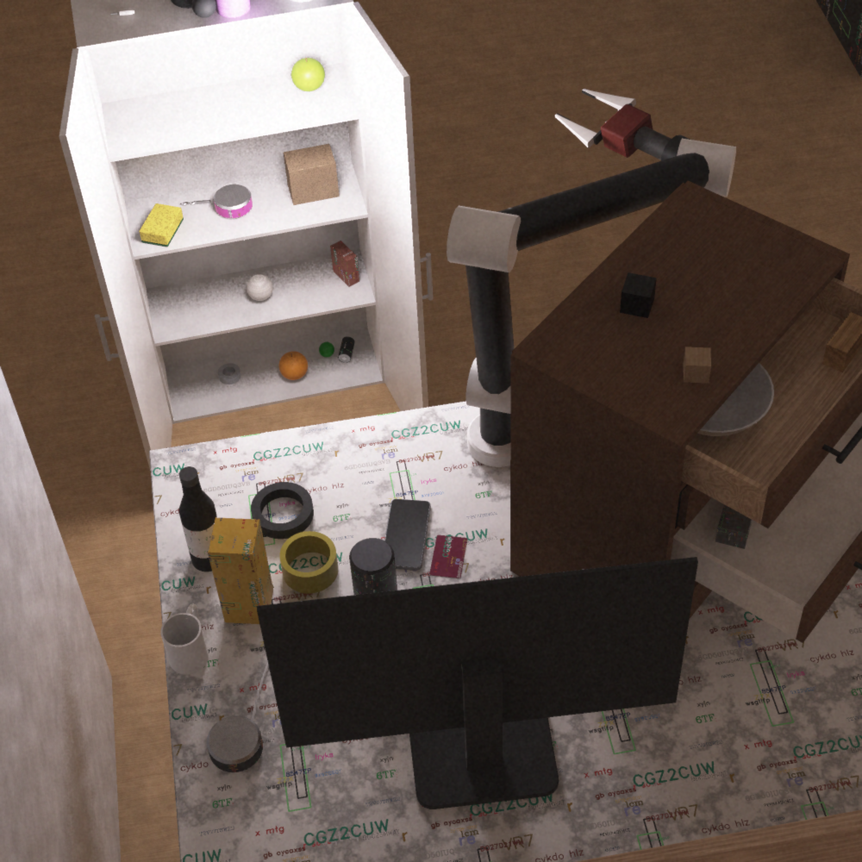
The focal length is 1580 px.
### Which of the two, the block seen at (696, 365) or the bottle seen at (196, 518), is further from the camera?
Looks like the bottle.

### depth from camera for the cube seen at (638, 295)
Around 228 cm.

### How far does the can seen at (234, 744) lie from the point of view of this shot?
Somewhere near 245 cm.

